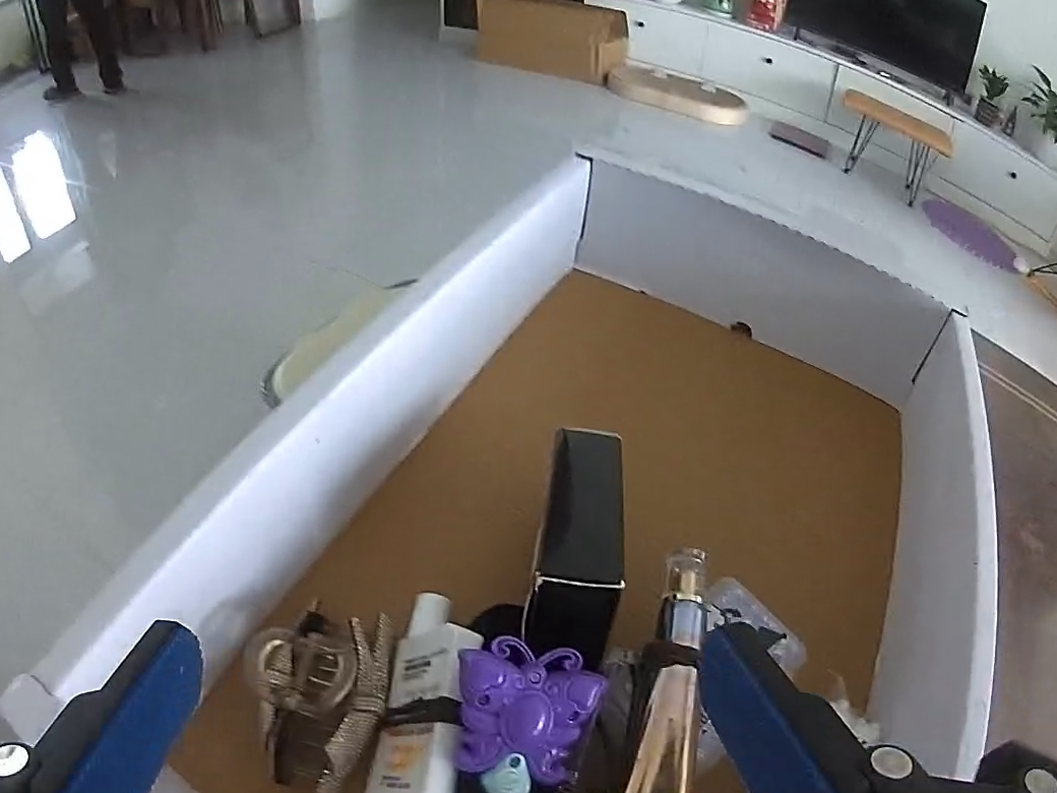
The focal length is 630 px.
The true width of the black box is 0.030 metres.
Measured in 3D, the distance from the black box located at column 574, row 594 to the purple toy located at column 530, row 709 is 0.041 metres.
